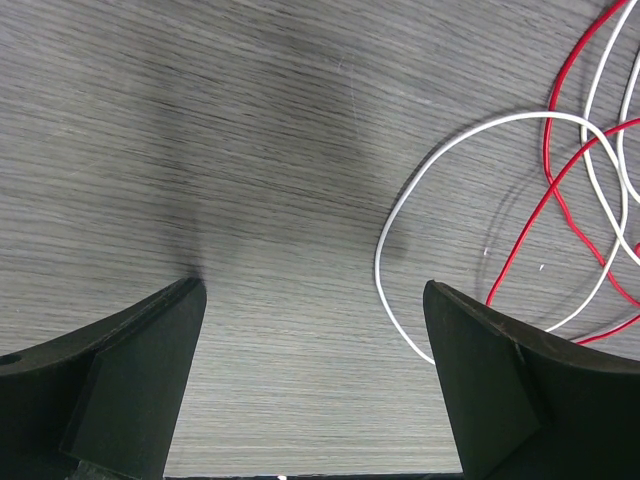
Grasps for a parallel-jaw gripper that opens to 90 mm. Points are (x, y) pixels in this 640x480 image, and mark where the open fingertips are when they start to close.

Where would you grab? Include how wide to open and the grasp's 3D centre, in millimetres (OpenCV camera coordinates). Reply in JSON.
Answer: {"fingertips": [[485, 218], [543, 221]], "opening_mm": 28, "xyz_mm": [80, -9, 161]}

